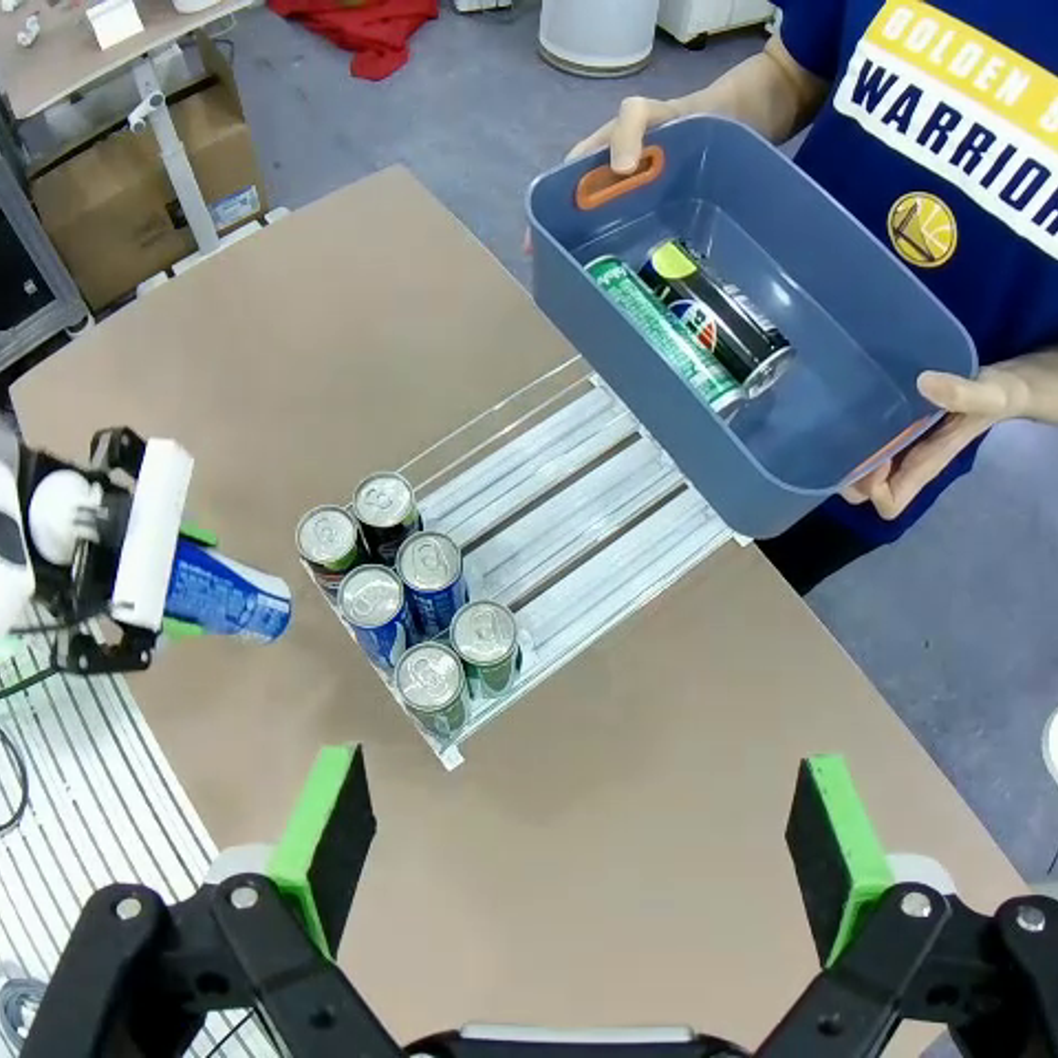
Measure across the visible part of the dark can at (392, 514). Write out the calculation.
True span ≈ 4.5 cm
Edge pixels: (364, 528), (414, 505)
Apparent span = √((414 − 364)² + (528 − 505)²) = 55 px
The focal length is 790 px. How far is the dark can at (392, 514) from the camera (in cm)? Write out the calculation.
Depth = focal length × true span / apparent span = 790 × 4.5 / 55 = 64.6 cm
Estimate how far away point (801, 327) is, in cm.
57.4
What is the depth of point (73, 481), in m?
0.308
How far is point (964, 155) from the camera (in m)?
0.486
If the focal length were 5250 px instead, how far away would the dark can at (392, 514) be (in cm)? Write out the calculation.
Depth = focal length × true span / apparent span = 5250 × 4.5 / 55 = 429.5 cm
